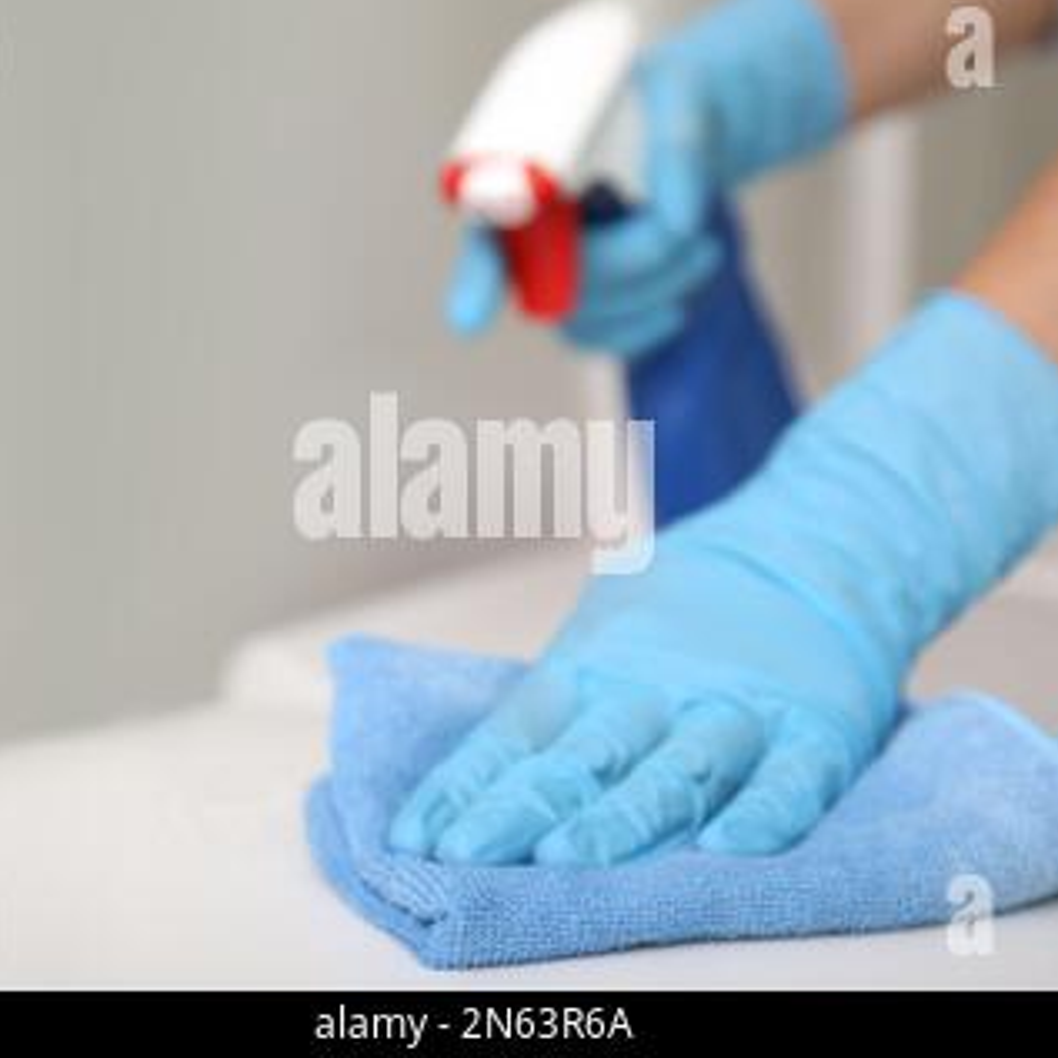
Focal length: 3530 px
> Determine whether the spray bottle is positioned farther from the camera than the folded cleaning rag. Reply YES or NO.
YES
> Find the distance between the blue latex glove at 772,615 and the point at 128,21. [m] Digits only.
0.38
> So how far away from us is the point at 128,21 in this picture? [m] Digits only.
1.27
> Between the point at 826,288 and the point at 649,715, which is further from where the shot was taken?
point at 826,288
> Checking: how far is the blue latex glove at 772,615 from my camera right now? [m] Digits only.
1.03
